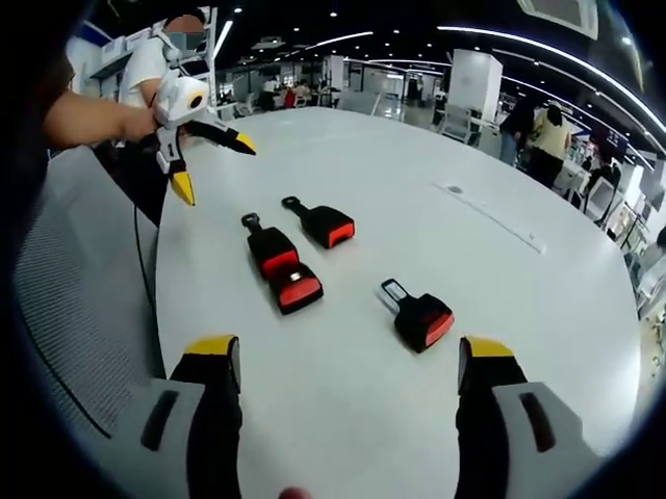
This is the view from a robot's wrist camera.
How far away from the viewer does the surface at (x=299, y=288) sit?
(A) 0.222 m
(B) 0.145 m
A
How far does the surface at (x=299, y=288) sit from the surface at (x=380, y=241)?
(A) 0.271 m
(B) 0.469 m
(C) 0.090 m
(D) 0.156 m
D
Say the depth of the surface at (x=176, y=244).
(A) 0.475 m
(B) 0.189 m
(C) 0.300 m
C
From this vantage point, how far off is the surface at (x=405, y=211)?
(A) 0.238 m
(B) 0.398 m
B
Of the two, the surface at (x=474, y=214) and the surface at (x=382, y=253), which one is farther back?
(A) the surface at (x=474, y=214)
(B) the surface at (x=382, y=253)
A
